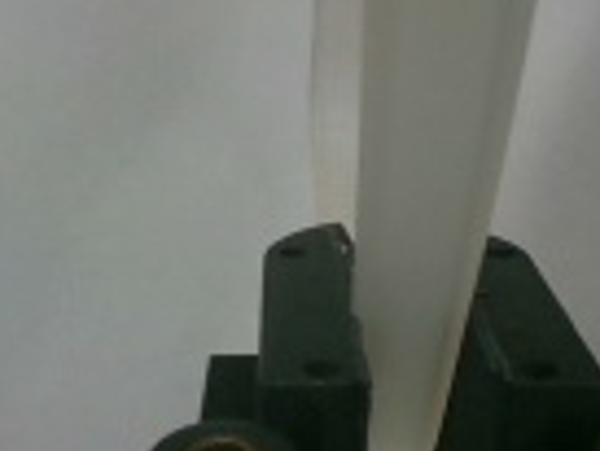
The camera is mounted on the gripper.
Prompt: What is the distance between the camera and the spot at (37, 299), in millimeters? Leave out the unit.
Response: 186

Prompt: What is the distance between the camera and the spot at (431, 365), in millimeters? Leave out the unit.
Response: 85

Prompt: What is the distance between the camera and the spot at (63, 369), in millimeters? Leave out the unit.
Response: 177

